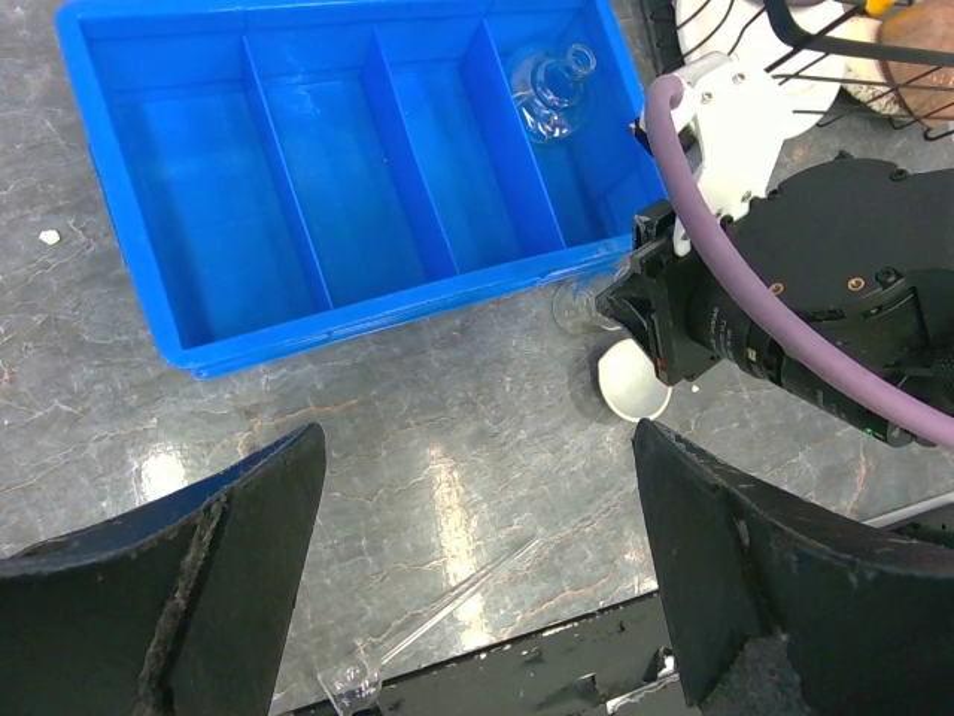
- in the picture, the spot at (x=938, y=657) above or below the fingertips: below
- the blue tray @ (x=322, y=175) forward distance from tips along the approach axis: 28 centimeters
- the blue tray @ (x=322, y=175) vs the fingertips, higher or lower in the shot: higher
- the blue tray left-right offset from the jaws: left 11 centimeters
